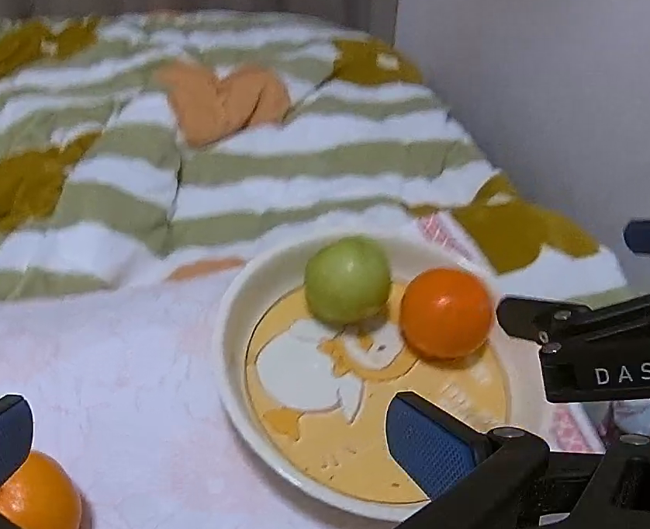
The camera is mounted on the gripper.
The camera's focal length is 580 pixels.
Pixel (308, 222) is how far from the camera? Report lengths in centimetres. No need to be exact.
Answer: Pixel (308, 222) sits about 70 cm away.
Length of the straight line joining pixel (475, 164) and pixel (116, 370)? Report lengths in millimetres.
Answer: 677 mm
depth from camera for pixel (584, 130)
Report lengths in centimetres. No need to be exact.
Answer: About 88 cm.
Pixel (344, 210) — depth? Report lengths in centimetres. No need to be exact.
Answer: 72 cm, roughly.
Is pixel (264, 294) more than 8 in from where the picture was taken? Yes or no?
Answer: Yes.
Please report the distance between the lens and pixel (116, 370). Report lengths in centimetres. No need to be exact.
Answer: 31 cm or so.
